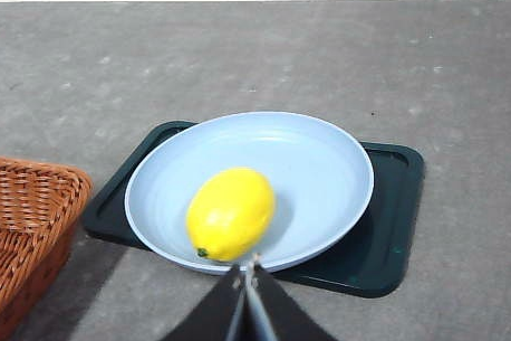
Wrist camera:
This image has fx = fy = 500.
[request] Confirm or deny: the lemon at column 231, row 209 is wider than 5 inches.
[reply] no
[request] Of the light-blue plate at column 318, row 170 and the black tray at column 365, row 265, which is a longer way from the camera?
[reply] the light-blue plate
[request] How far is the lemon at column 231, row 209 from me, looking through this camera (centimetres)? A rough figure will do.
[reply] 34 centimetres
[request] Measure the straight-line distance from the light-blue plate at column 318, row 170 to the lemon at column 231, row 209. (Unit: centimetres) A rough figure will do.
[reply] 11 centimetres
